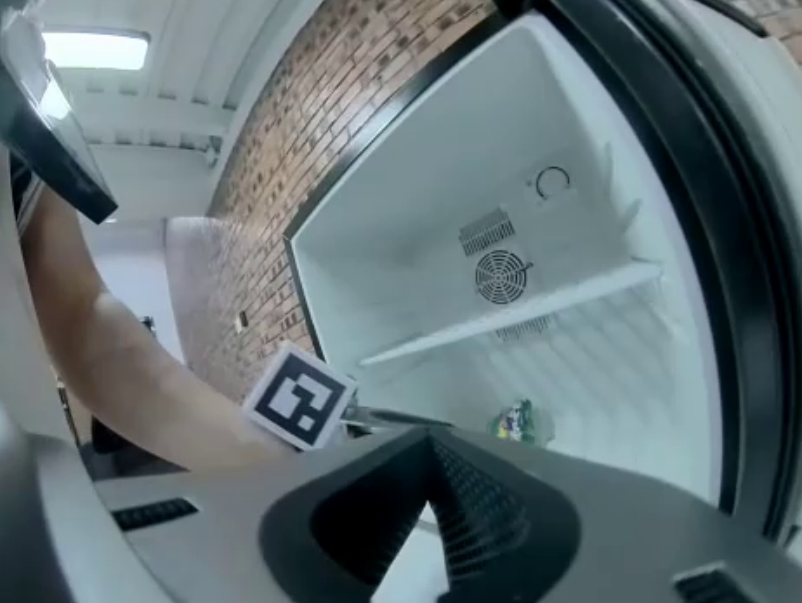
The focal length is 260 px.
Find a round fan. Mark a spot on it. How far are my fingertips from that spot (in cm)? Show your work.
Where the fingertips would meet: pixel (411, 414), depth ≈ 10.7 cm
Round fan: pixel (502, 271), depth ≈ 38.1 cm
Ahead = object depth − fingertip depth = 38.1 − 10.7 = 27.4 cm
Right of the fingertips ≈ 12.0 cm
Down from the fingertips ≈ -8.2 cm
Straight-line distance = √(ahead² + right² + down²) = √(27.4² + 12.0² + (-8.2)²) = 31.0 cm
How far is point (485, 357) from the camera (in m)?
0.42
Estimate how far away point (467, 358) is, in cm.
44.3
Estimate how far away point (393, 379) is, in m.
0.40
